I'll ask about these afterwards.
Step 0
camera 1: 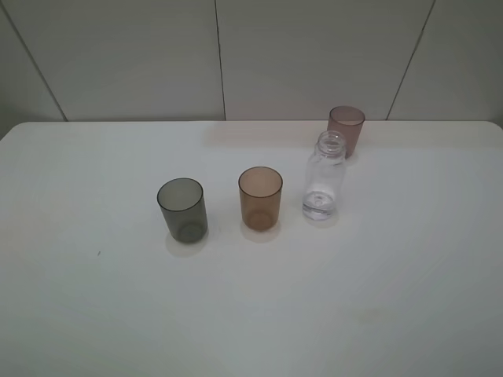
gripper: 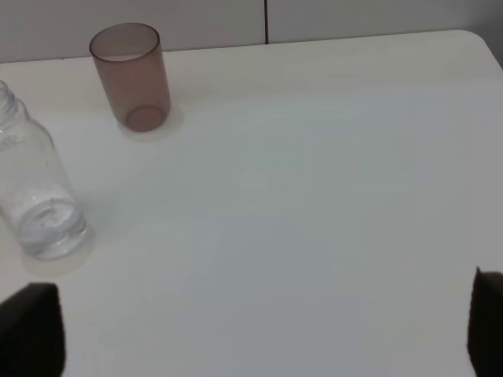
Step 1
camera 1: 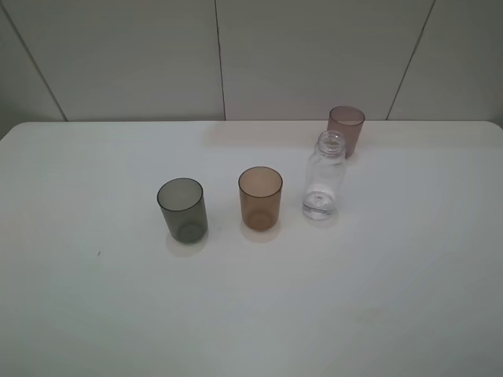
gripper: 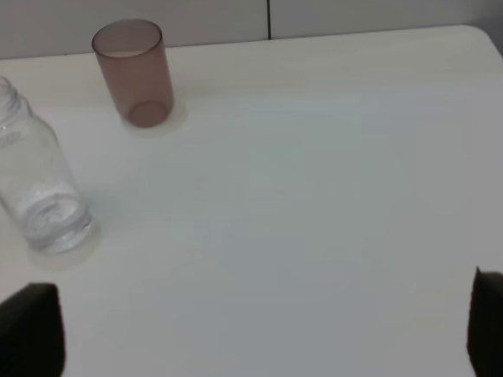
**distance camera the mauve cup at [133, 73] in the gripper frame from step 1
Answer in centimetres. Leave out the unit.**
53.2

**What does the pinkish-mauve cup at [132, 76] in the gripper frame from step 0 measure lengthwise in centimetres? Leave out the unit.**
11.6

